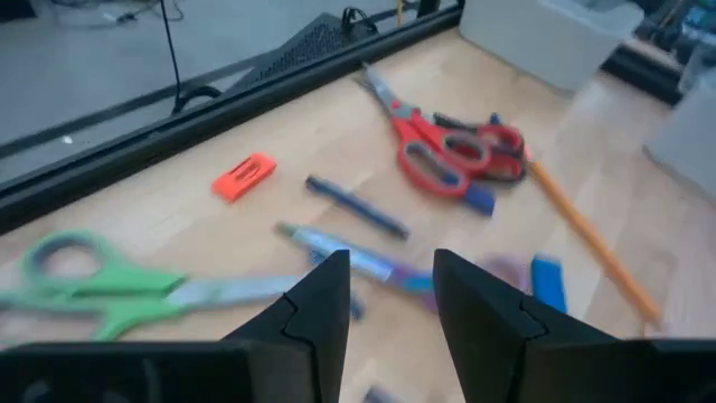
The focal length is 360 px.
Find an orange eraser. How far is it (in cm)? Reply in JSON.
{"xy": [243, 177], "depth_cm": 27.1}
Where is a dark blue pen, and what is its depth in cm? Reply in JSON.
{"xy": [358, 207], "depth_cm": 27.6}
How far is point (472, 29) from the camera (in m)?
0.474
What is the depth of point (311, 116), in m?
0.335
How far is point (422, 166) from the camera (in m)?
0.321
